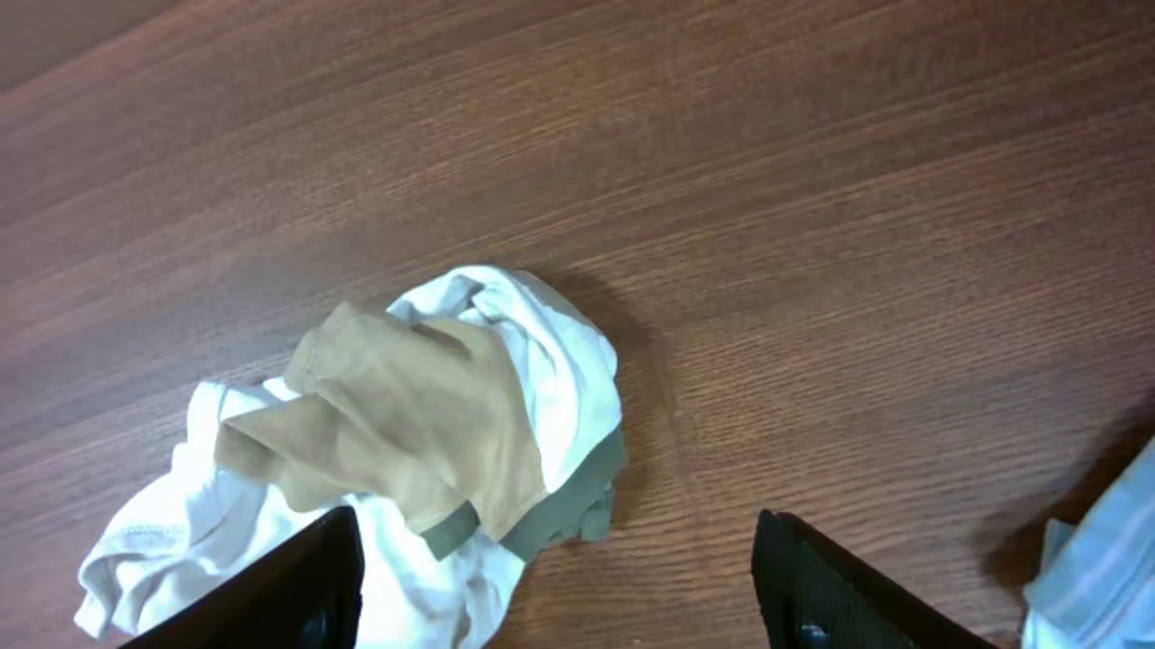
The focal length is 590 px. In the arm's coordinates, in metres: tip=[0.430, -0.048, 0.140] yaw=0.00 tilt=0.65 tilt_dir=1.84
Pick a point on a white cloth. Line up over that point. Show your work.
White cloth: pixel (206, 520)
Going straight down, the gripper lands at: (646, 476)
Offset right in the picture ≈ -0.188 m
Offset up in the picture ≈ -0.021 m
Picture right, in the arm's axes = (cos(yaw), sin(yaw)) = (cos(0.00), sin(0.00)) = (1.000, 0.000)
Picture up, in the arm's axes = (-sin(yaw), cos(yaw)) = (0.000, 1.000)
Move = offset right × picture right + offset up × picture up = -0.188 × (1.000, 0.000) + (-0.021) × (0.000, 1.000) = (-0.188, -0.021) m
New position = tip + move = (0.430, -0.048) + (-0.188, -0.021) = (0.242, -0.069) m
Length of the move = √((-0.188)² + (-0.021)²) = 0.189 m
Lined up to begin with (within 0.02 m)? 0.189 ≥ 0.02, so no
